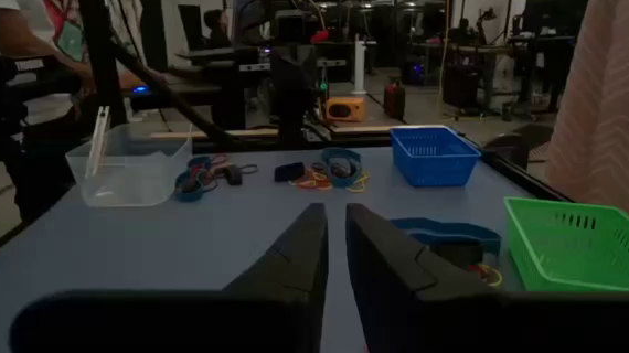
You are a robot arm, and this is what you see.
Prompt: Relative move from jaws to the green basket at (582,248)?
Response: Getting the fingertips onto the green basket requires moving 29.2 cm right, 17.5 cm down and 23.3 cm forward.

